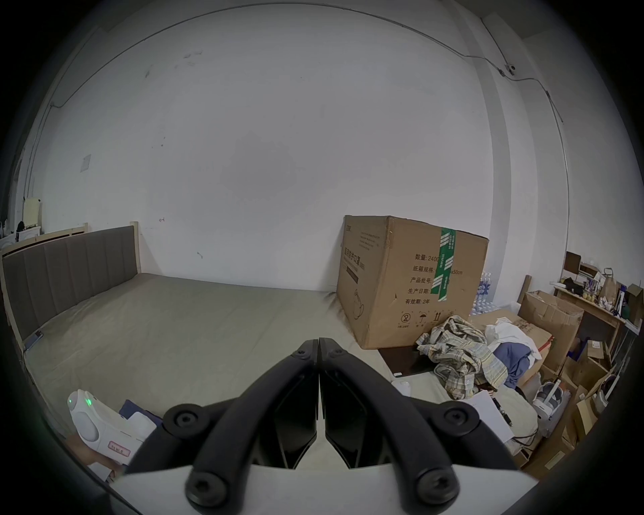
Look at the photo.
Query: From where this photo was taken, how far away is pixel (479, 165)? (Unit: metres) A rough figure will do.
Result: Estimated at 1.16 metres.
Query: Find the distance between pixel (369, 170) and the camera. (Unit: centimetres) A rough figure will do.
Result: Around 111 centimetres.
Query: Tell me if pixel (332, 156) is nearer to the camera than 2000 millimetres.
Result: Yes
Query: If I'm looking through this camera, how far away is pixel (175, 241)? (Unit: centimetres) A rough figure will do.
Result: Pixel (175, 241) sits about 106 centimetres away.
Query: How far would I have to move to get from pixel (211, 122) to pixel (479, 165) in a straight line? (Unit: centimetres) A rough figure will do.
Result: Looks like 213 centimetres.
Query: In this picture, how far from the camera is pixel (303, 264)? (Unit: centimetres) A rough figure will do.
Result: Around 119 centimetres.
